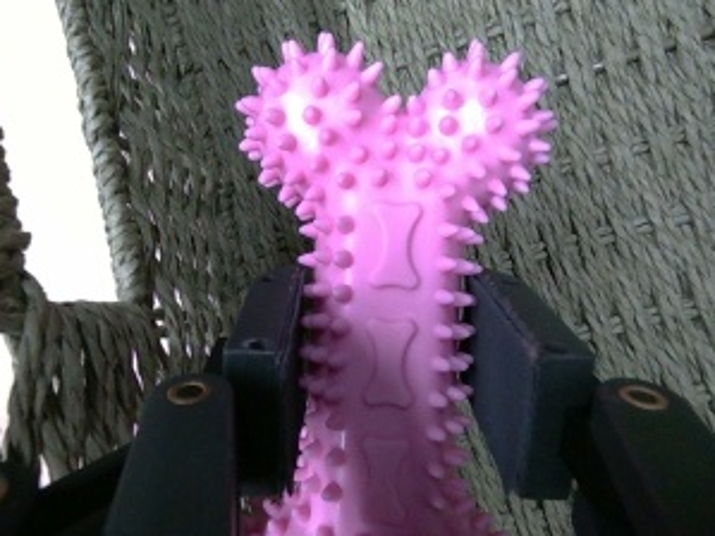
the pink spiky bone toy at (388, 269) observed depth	7.6 cm
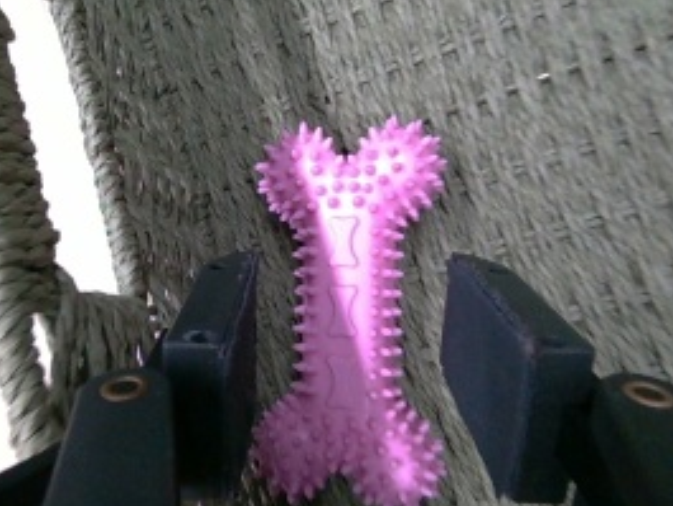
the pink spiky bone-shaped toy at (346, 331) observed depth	16.3 cm
